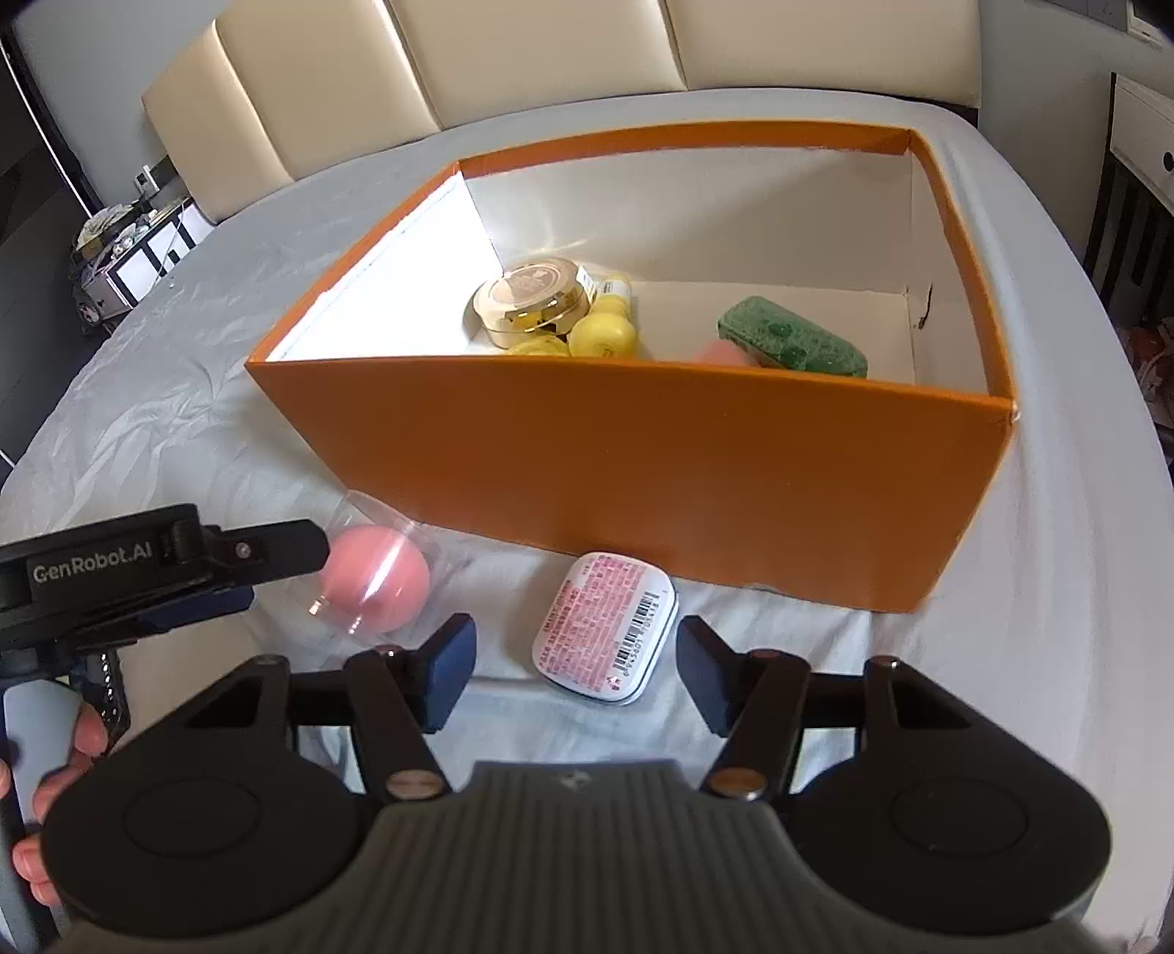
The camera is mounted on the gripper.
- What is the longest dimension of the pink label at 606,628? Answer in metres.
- 0.053m
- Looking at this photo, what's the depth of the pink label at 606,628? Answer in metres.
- 0.207m
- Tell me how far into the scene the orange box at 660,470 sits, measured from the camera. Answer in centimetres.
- 16.9cm
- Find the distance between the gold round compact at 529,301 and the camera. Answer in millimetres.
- 336mm
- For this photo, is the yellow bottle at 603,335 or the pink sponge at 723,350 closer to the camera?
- The pink sponge
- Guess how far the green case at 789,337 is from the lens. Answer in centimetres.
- 23.0cm
